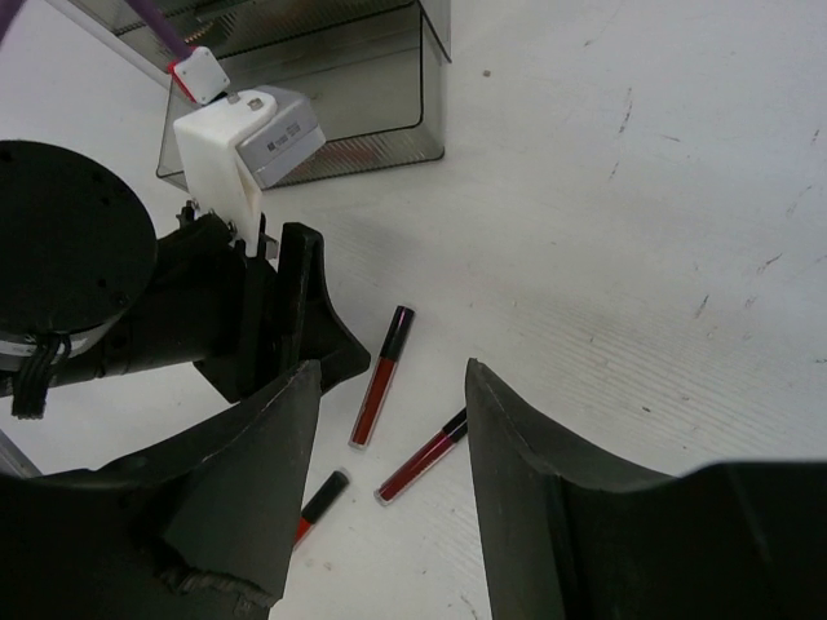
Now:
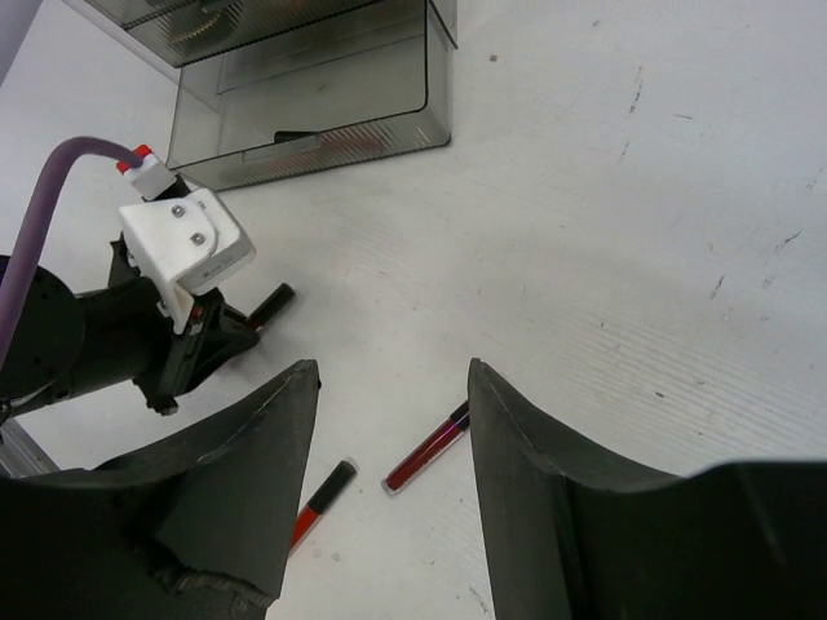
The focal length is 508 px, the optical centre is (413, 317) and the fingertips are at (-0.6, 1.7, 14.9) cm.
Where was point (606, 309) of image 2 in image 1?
[595, 325]
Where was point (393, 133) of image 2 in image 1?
[387, 145]
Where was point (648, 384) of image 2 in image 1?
[634, 398]
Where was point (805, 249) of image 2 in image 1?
[786, 272]
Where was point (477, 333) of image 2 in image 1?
[469, 346]
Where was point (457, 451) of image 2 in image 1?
[449, 462]
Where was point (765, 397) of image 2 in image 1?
[746, 413]
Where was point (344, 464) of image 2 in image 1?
[337, 474]
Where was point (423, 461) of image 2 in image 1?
[415, 472]
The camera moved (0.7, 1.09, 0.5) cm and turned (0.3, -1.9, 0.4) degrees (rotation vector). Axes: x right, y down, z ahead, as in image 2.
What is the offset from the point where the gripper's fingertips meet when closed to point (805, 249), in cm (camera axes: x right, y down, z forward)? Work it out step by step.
Match in image 1: (786, 272)
Lens distortion: small
With the camera's turn undone = (786, 272) rotated by (-0.3, 1.9, -0.4) degrees = (812, 271)
Parallax in y = 271 − 249 = 22 px
Pixels from centre = 271 − 317 = -46 px
Depth = (focal length × move down − pixels from centre × move ahead) ÷ parallax = (508 × 1.09 − (-46) × 0.5) ÷ 22 = (553.72 − (-23)) ÷ 22 = 576.72 ÷ 22 = 26.2 cm
Right of the camera ≈ 20.5 cm
Down from the camera ≈ -3.6 cm
Offset = (right, down, depth) − fingertips = (20.5, -3.6, 26.2) − (-0.6, 1.7, 14.9) = (21.1, -5.3, 11.3) cm
If I closed now, would that point be between the fingertips? no
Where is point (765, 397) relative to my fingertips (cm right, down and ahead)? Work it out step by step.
Match in image 1: (746, 413)
Lens distortion: small
With the camera's turn undone = (746, 413) rotated by (-0.3, 1.9, -0.4) degrees = (772, 416)
Parallax in y = 416 − 397 = 19 px
Pixels from centre = 416 − 317 = 99 px
Depth = (focal length × move down − pixels from centre × move ahead) ÷ parallax = (508 × 1.09 − 99 × 0.5) ÷ 19 = (553.72 − 49.5) ÷ 19 = 504.22 ÷ 19 = 26.5 cm
Right of the camera ≈ 18.6 cm
Down from the camera ≈ 4.2 cm
Offset = (right, down, depth) − fingertips = (18.6, 4.2, 26.5) − (-0.6, 1.7, 14.9) = (19.2, 2.5, 11.6) cm
If I closed now, would that point be between the fingertips? no
